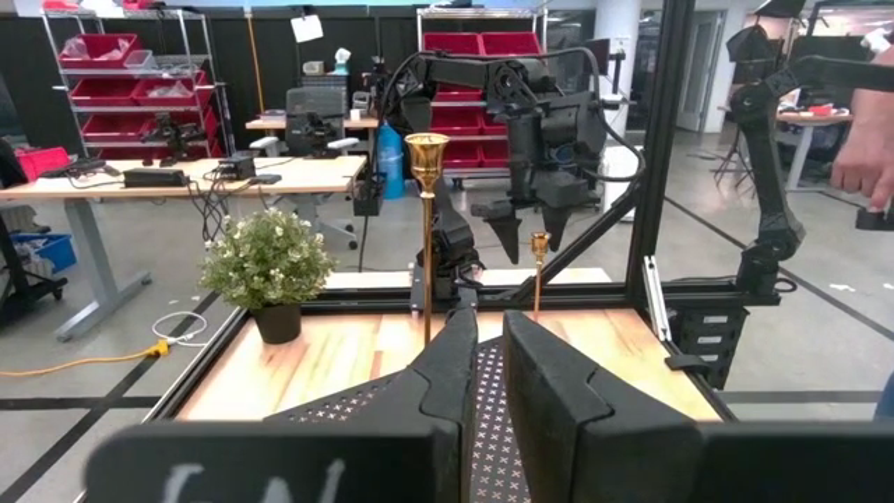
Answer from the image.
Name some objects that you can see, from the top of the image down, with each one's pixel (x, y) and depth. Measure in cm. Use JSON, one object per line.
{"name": "red storage bin", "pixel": [95, 45], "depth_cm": 393.7}
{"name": "metal shelving rack", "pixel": [203, 70], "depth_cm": 410.5}
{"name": "red storage bin", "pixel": [141, 91], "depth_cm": 398.0}
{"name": "red storage bin", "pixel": [90, 91], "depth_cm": 401.5}
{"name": "red storage bin", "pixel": [98, 127], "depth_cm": 408.7}
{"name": "red storage bin", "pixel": [35, 162], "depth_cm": 232.3}
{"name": "blue plastic bin", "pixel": [57, 249], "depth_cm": 296.4}
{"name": "potted plant", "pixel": [268, 263], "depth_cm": 67.3}

